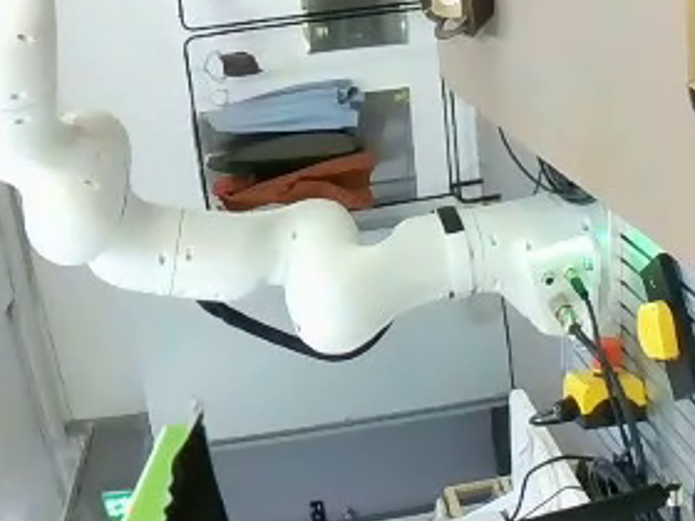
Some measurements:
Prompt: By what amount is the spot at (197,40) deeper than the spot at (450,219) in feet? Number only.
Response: 9.7

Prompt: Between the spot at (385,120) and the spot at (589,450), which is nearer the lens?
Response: spot at (589,450)

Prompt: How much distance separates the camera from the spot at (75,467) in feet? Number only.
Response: 15.4

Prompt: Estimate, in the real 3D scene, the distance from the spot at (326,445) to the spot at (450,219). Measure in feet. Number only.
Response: 12.3

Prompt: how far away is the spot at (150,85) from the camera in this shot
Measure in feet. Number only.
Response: 13.5

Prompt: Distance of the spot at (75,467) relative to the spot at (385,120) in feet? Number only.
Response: 8.2

